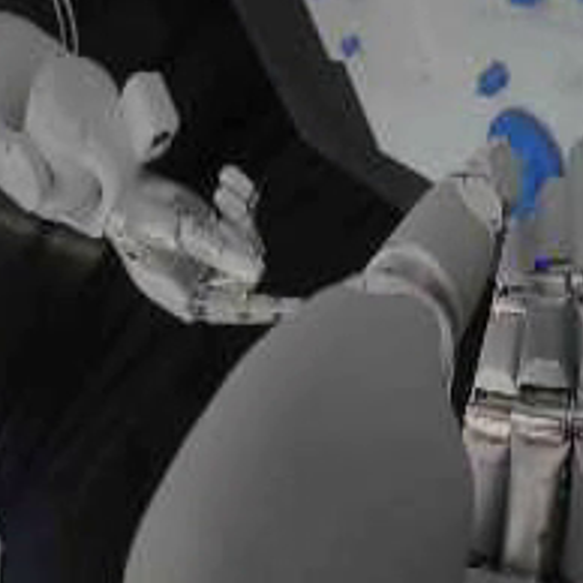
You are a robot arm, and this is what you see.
Question: Now determine: the point at x=416, y=55 or the point at x=73, y=380, which is farther from the camera?
a. the point at x=73, y=380
b. the point at x=416, y=55
Answer: a

Question: what depth is the point at x=175, y=347 at
a. 1234 millimeters
b. 304 millimeters
c. 613 millimeters
d. 2486 millimeters
Answer: a

Question: Depth estimate for the point at x=347, y=202, please.
a. 1076 millimeters
b. 2327 millimeters
Answer: a

Question: What depth does the camera see the point at x=368, y=232 at?
a. 3225 millimeters
b. 1012 millimeters
c. 5756 millimeters
d. 1807 millimeters
Answer: b

Question: what depth is the point at x=575, y=79 at
a. 157 millimeters
b. 79 millimeters
Answer: a

Question: How far is the point at x=85, y=539 from me, looking through this camera?
a. 1889 millimeters
b. 1078 millimeters
Answer: b

Question: Tell me the distance between the point at x=85, y=539 and the point at x=347, y=202.
a. 1073 millimeters
b. 1846 millimeters
Answer: a

